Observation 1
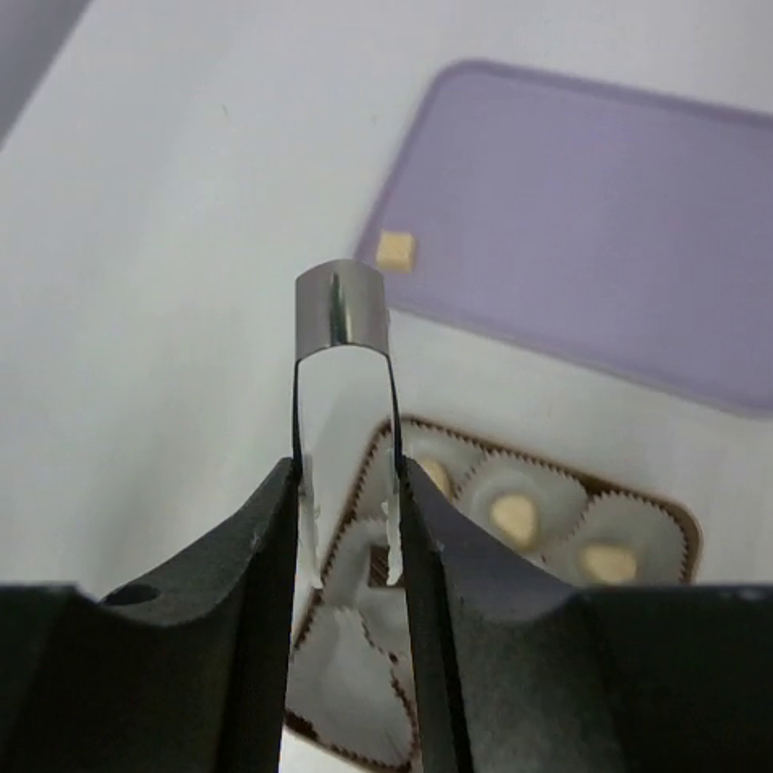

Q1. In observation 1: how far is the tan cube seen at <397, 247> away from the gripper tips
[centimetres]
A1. 32.2 cm.

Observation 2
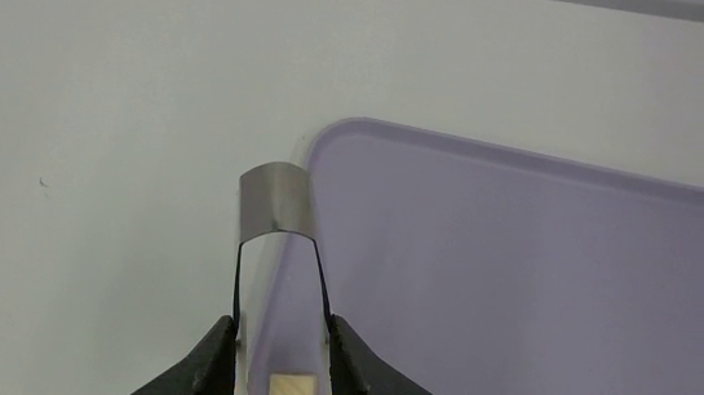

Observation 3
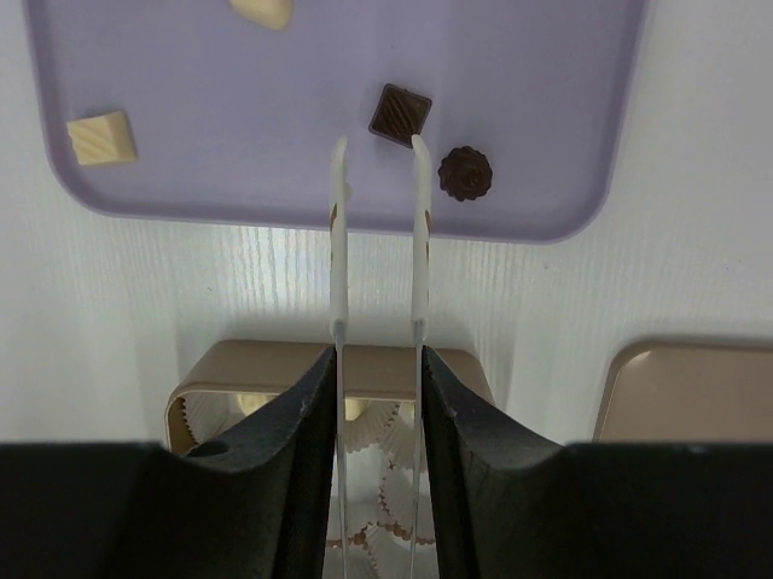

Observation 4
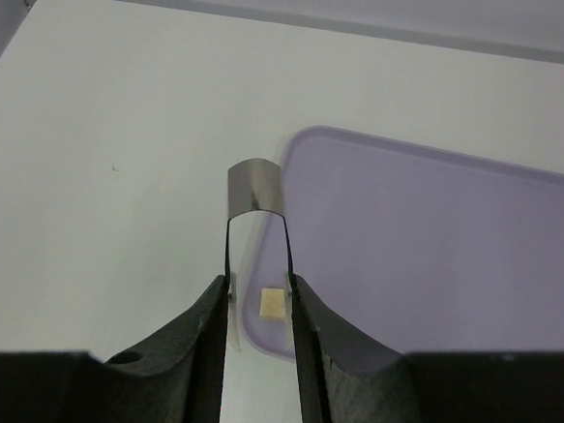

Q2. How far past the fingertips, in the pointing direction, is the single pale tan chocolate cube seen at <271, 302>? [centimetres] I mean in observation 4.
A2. 7.6 cm.

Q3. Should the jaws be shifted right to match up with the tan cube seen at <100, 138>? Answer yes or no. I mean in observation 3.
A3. No.

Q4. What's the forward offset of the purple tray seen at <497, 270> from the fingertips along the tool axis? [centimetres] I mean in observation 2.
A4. 10.6 cm.

